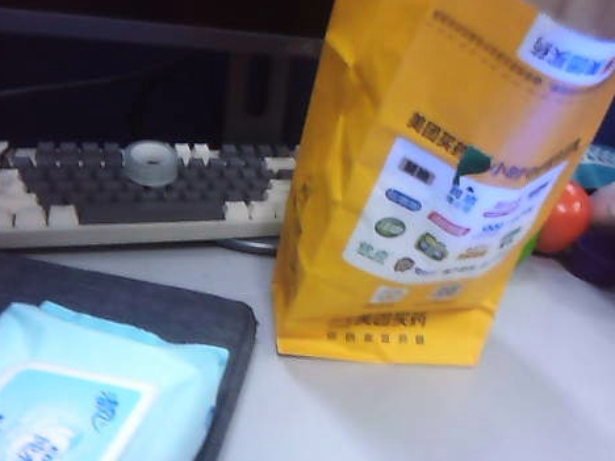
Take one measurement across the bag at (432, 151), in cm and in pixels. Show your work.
Actual size ≈ 14.9 cm
Opposite edges: (307, 122), (564, 183)
Apparent size = √((564 − 307)² + (183 − 122)²) = 264 px
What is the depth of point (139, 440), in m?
0.256
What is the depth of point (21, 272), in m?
0.412
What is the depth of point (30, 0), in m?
0.420
